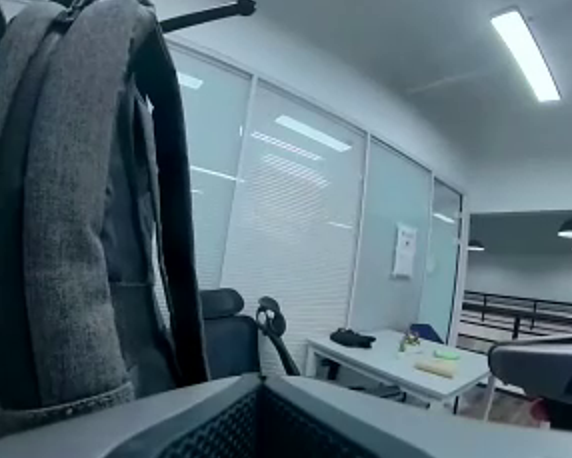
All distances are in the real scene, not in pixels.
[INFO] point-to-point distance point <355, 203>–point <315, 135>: 0.57 m.
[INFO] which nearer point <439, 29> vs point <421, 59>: Point <439, 29>.
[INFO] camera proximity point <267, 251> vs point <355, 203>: Point <267, 251>.
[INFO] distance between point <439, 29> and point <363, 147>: 1.30 m.
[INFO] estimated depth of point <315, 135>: 1.97 m.
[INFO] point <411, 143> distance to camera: 2.66 m.
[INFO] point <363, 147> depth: 2.25 m.
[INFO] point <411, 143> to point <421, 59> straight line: 0.85 m.
